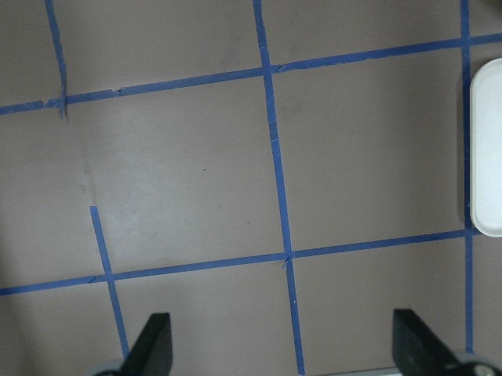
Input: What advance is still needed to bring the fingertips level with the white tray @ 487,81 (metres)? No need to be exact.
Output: The white tray @ 487,81: 0.30m.
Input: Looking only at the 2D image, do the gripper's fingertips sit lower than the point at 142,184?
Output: Yes.
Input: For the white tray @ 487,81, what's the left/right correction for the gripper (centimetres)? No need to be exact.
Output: Roughly 27cm right.
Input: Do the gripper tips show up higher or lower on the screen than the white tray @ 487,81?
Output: In the picture, the gripper tips appear lower than the white tray @ 487,81.
